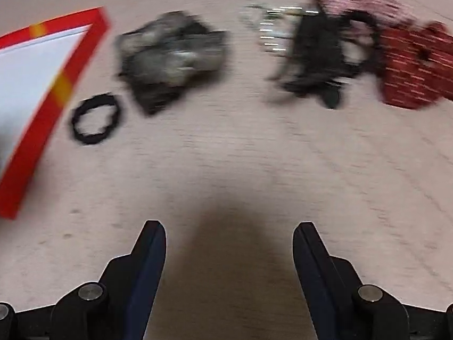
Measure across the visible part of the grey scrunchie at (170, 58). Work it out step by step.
Real span ≈ 8.6 cm
Edge pixels: (124, 82), (212, 26)
Span in pixels = √((212 - 124)² + (82 - 26)²) = 104 px
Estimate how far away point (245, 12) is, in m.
0.325
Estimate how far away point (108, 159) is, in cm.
25.5
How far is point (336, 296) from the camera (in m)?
0.076
